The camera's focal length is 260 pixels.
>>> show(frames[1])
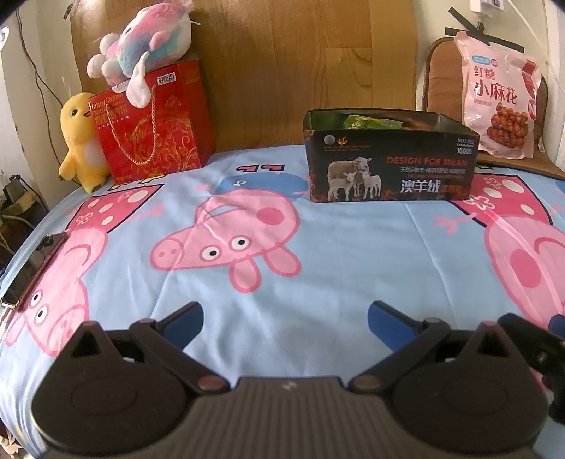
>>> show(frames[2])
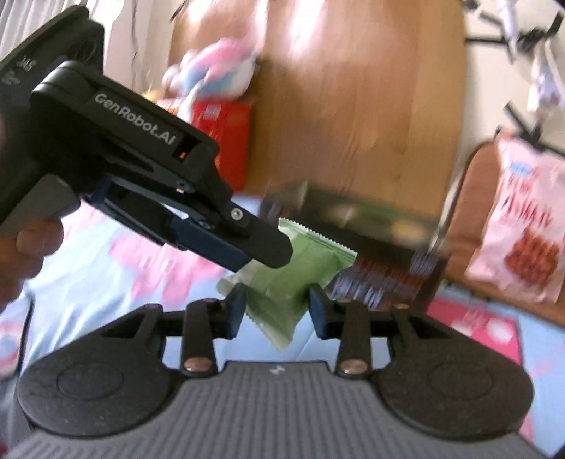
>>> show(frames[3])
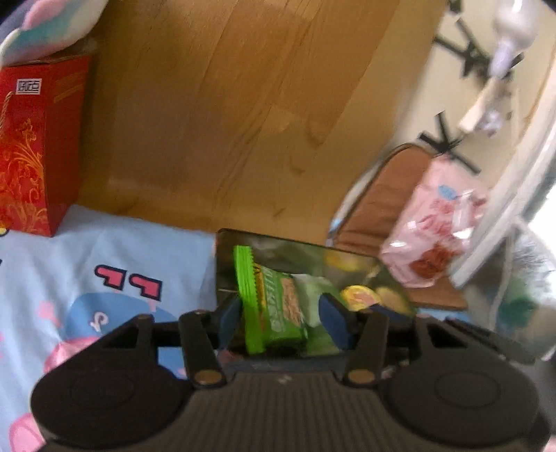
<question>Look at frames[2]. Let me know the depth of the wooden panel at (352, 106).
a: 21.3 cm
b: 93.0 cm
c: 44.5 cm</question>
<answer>c</answer>
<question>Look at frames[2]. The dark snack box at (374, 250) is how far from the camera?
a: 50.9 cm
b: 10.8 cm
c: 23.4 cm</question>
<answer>c</answer>
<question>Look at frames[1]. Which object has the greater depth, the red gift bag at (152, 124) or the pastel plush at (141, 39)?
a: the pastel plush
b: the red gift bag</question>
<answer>b</answer>
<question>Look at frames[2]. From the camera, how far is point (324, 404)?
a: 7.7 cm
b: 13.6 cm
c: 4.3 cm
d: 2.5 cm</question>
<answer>c</answer>
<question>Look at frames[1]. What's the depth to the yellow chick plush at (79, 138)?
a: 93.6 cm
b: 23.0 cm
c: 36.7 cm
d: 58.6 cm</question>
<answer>c</answer>
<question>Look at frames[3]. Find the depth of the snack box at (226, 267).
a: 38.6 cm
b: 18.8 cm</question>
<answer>b</answer>
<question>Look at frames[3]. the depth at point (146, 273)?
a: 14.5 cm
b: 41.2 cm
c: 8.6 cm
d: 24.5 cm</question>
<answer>d</answer>
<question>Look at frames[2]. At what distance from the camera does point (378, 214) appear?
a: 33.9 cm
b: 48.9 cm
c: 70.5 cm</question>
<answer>a</answer>
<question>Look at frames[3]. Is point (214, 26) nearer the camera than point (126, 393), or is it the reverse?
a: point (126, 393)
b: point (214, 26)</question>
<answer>a</answer>
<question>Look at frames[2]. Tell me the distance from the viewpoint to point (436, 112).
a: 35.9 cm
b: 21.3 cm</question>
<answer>a</answer>
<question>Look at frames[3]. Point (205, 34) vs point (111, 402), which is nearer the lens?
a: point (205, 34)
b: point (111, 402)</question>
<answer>b</answer>
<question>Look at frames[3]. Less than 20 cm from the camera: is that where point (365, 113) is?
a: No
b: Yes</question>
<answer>a</answer>
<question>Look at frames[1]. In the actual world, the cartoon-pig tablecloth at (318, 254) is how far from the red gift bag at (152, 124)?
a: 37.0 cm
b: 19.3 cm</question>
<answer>a</answer>
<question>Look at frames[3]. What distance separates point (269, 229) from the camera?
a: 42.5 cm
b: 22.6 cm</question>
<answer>a</answer>
